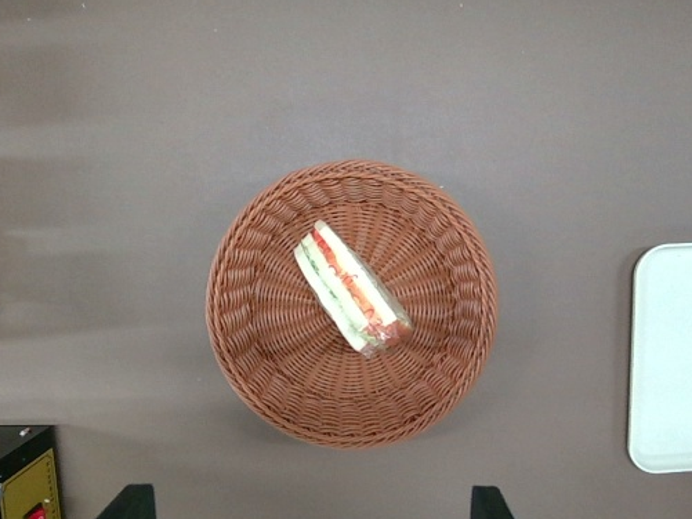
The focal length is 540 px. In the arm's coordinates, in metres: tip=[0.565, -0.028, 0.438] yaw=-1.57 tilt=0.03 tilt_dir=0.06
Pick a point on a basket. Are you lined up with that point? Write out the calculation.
Basket: pixel (287, 362)
Where the gripper would land: (342, 333)
Error right in the picture ≈ -0.063 m
Error up in the picture ≈ -0.049 m
Picture right, in the arm's axes = (cos(yaw), sin(yaw)) = (cos(-1.57), sin(-1.57)) = (0.001, -1.000)
Picture up, in the arm's axes = (-sin(yaw), cos(yaw)) = (1.000, 0.001)
Move = error right · picture right + error up · picture up = -0.063 · (0.001, -1.000) + (-0.049) · (1.000, 0.001) = (-0.049, 0.063) m
Target = tip + move = (0.565, -0.028) + (-0.049, 0.063) = (0.516, 0.035) m
Distance to move = √((-0.049)² + 0.063²) = 0.080 m
Lined up (within 0.02 m)? 0.080 ≥ 0.02, so no
